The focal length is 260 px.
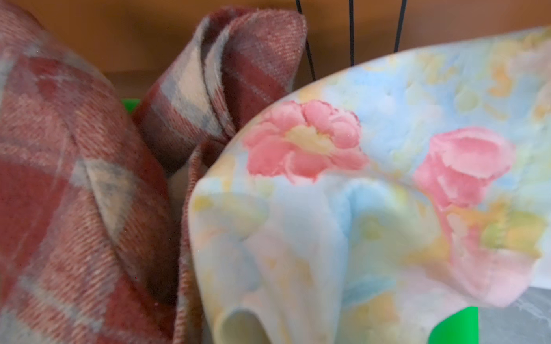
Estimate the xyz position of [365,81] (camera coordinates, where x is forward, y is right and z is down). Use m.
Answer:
(0.105, 0.037, -0.034)

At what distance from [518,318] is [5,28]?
34.9cm

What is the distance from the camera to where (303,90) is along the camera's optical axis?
0.362 ft

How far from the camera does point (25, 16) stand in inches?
6.08

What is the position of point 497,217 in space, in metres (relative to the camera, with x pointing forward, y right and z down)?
(0.083, 0.076, 0.014)

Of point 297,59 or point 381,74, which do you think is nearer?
point 381,74

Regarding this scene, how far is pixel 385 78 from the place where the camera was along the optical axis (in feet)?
0.340

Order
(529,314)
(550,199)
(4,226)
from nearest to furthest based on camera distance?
1. (550,199)
2. (4,226)
3. (529,314)

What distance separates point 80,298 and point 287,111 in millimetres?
103

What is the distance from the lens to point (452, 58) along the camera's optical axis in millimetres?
96

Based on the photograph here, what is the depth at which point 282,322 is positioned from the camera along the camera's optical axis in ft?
0.224

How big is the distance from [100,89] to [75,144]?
0.099 ft

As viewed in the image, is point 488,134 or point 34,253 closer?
point 488,134

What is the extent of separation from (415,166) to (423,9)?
140mm

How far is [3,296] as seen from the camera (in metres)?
0.116

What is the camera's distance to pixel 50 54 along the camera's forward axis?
14.4 centimetres

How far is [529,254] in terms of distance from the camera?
77 millimetres

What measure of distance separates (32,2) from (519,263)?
36.7 centimetres

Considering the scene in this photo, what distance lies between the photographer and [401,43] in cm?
20.6

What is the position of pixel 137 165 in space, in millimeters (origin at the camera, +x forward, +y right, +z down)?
(132, -64, -2)

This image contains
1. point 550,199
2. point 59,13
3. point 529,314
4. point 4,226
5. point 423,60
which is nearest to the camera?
point 550,199

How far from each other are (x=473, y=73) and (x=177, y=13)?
0.715 ft

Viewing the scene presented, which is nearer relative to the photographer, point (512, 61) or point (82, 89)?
point (512, 61)
